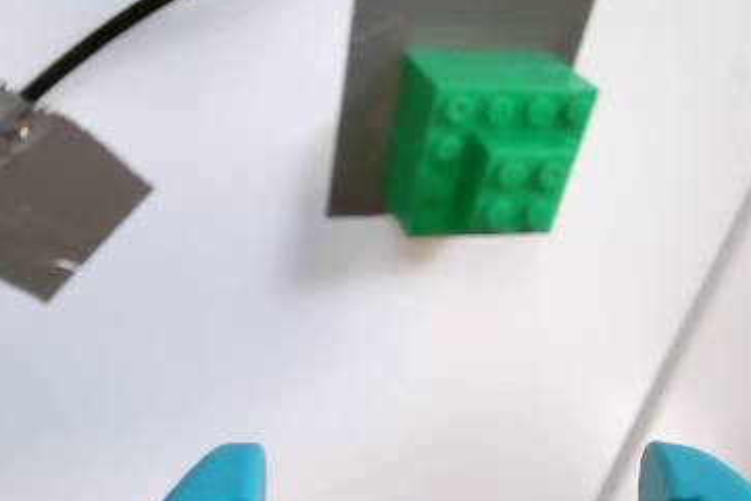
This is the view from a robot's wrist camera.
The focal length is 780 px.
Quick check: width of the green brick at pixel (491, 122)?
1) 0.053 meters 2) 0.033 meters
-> 2)
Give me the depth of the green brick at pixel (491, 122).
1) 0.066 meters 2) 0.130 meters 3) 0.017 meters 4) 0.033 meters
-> 2)
